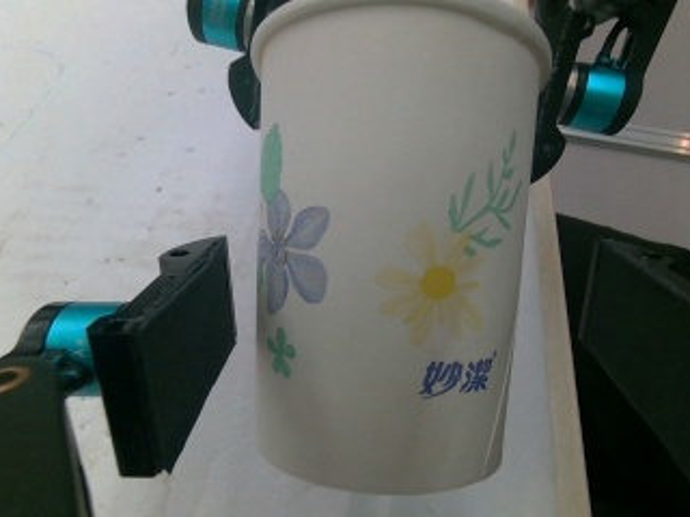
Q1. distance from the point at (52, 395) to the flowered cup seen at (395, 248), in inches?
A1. About 2.1 inches, straight-line.

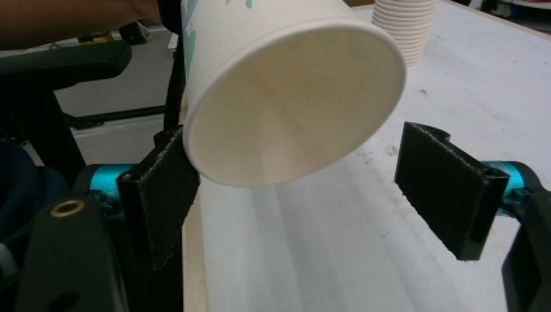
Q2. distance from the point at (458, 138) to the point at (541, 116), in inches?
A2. About 3.8 inches, straight-line.

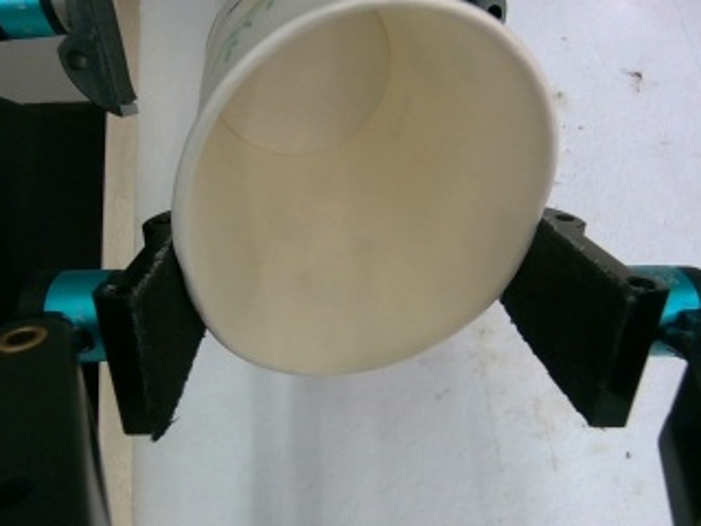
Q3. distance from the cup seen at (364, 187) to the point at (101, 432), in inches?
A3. About 5.4 inches, straight-line.

